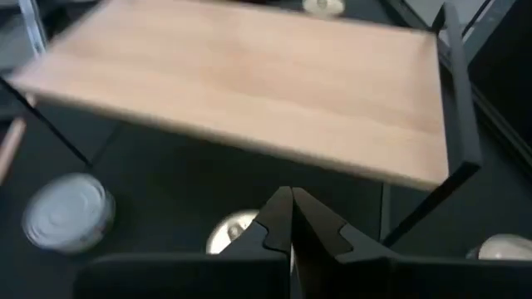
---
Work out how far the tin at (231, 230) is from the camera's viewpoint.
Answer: 11.1 inches
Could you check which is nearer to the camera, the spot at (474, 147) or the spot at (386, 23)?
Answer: the spot at (474, 147)
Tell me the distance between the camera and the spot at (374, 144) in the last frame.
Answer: 8.4 inches
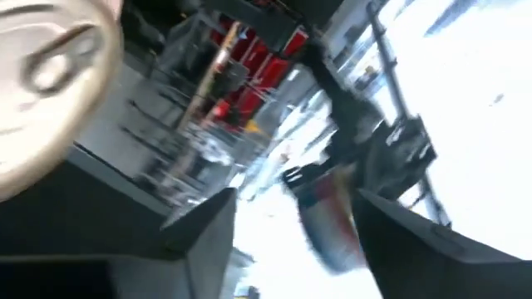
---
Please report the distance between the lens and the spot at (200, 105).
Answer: 158.4 inches
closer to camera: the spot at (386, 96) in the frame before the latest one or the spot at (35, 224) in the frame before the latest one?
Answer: the spot at (386, 96) in the frame before the latest one
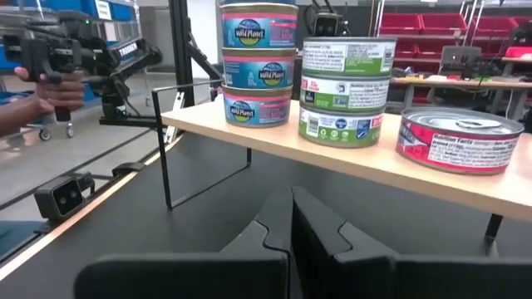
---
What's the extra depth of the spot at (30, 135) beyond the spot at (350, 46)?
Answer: 121.4 inches
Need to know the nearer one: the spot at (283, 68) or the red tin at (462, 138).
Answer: the red tin at (462, 138)
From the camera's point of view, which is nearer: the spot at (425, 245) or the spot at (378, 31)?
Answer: the spot at (425, 245)
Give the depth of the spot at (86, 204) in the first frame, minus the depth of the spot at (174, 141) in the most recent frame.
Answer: -14.8 inches
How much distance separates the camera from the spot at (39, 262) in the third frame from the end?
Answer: 12.0 inches
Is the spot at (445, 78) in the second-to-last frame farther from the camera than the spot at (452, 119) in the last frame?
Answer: yes
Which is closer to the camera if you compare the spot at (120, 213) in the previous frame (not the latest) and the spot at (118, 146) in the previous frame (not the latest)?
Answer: the spot at (120, 213) in the previous frame (not the latest)
